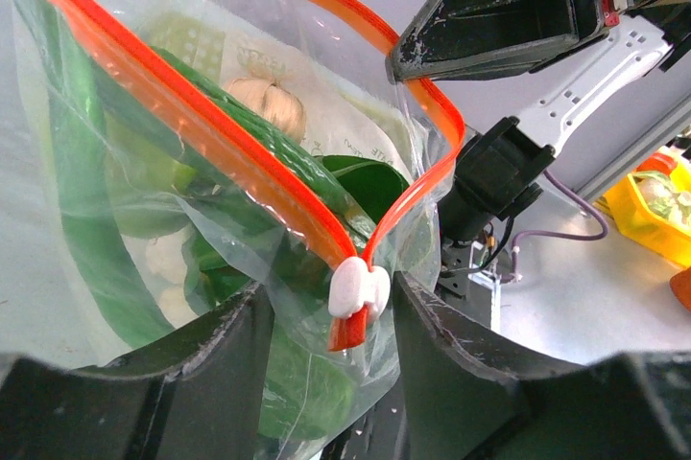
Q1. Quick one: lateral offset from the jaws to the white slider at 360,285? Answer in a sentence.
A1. The left-right offset of the white slider at 360,285 with respect to the end effector is 0.008 m to the right.

